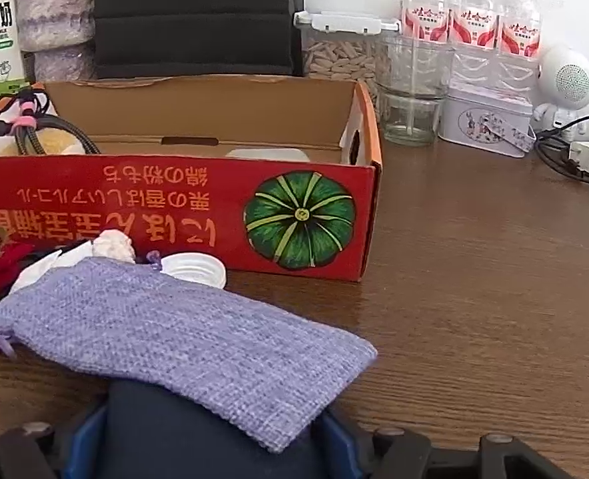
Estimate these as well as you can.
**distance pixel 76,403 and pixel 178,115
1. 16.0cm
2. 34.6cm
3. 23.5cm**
2.

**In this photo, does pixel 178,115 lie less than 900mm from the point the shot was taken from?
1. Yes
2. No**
1.

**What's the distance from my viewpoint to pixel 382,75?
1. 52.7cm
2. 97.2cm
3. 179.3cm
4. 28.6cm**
1.

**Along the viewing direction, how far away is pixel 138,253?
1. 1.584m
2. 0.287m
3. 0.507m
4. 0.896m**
2.

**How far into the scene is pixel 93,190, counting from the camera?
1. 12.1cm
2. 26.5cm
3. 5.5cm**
2.

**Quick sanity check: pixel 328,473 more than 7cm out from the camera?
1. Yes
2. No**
1.

